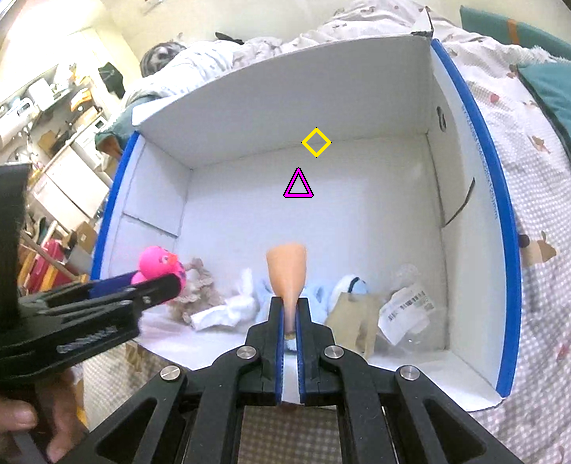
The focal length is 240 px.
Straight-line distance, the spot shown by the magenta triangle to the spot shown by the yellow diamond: 53 millimeters.
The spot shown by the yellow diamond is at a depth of 266 millimeters.
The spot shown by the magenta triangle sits 263 millimeters from the camera.
